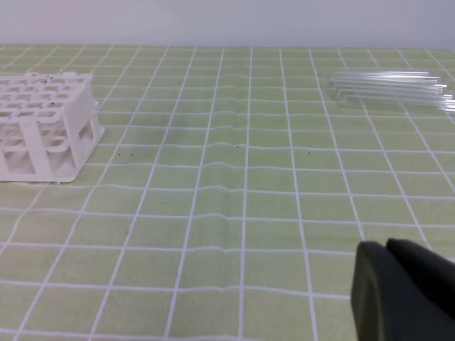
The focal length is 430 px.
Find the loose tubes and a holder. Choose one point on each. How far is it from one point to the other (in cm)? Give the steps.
Loose tubes: at (387, 83), depth ~ 59.9 cm
Holder: at (44, 158), depth ~ 39.0 cm
Gap across the image ~ 40.4 cm
Depth gap = 59.9 - 39.0 = 20.9 cm
Total distance = sqrt(gap across the image**2 + depth gap**2) = sqrt(40.4**2 + 20.9**2) = 45.5 cm
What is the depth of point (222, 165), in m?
0.426
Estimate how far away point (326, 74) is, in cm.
63.0
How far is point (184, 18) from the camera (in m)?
0.728
